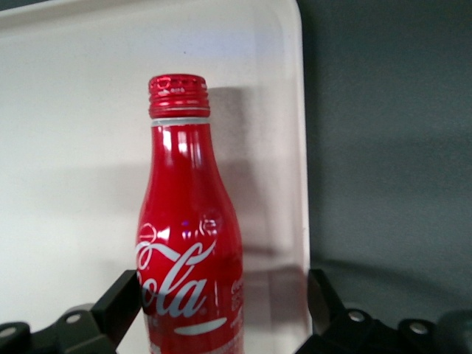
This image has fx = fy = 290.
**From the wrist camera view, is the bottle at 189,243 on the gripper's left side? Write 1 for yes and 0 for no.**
1

